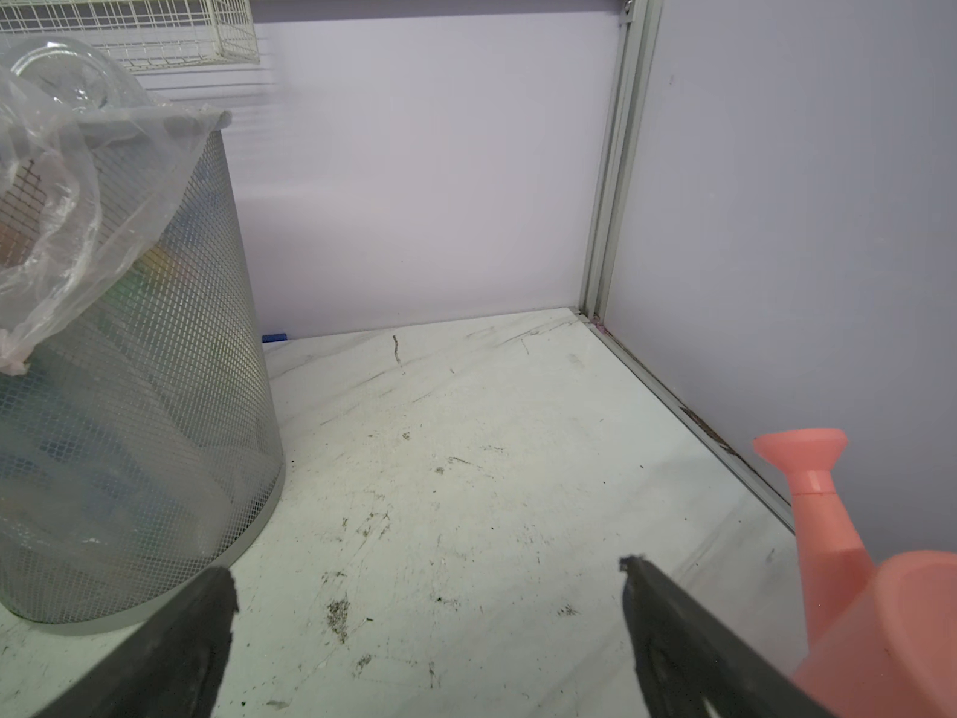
Q1. Horizontal and vertical move so the jaws point at the pink watering can near [906, 660]? In cm, please. No need to be exact.
A1. right 17, down 7

Q2. What's the along-axis gap between the gripper tips and the pink watering can near [906, 660]? In cm, please. No need to be exact.
A2. 2

